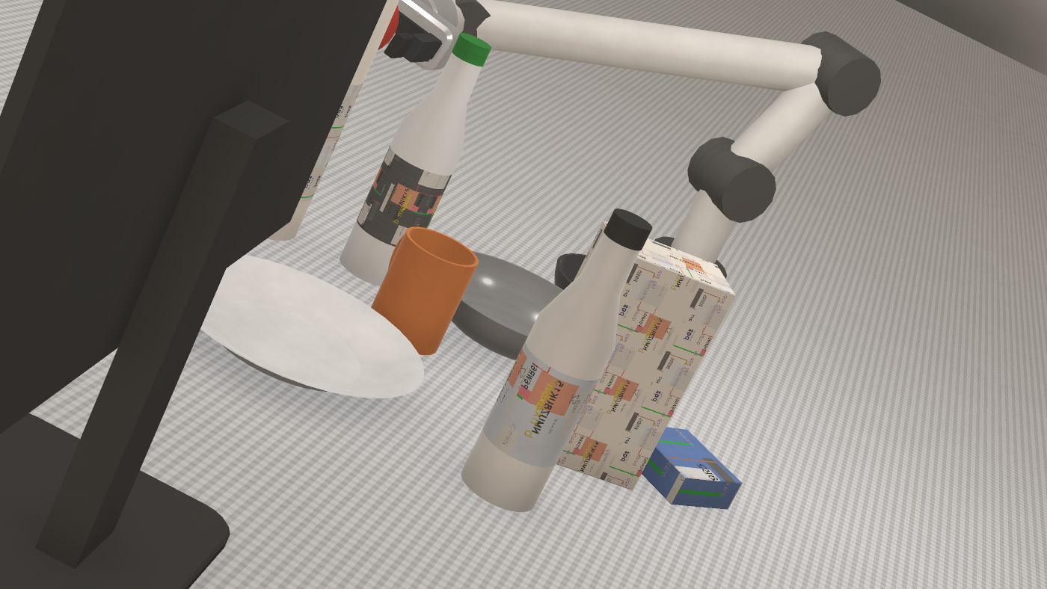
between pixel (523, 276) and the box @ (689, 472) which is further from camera Pixel (523, 276).
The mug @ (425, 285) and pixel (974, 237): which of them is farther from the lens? Pixel (974, 237).
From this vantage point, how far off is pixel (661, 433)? 4.9 feet.
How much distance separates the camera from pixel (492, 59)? 8.8 feet.
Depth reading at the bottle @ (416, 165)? 5.3 feet.
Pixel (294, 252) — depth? 5.4 feet.
